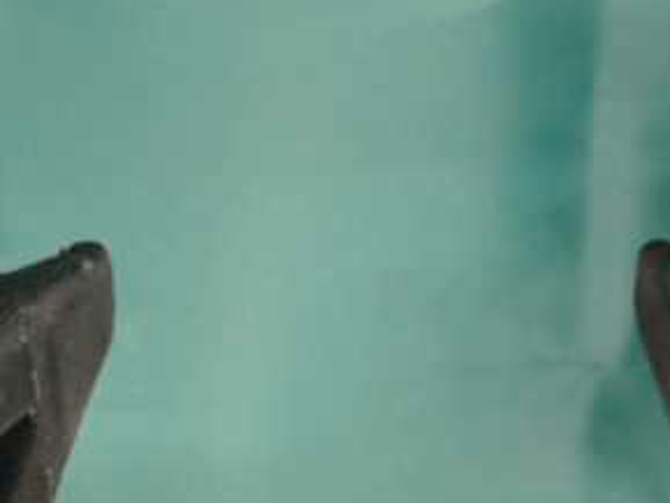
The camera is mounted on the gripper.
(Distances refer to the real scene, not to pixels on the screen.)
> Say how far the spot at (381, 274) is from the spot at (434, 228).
2.1 centimeters
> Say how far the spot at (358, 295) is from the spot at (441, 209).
3.6 centimeters
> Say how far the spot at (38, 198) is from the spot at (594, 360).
16.9 centimeters
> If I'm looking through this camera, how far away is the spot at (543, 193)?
40.8 centimeters
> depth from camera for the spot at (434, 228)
41.1 centimeters
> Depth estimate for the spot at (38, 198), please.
39.8 centimeters
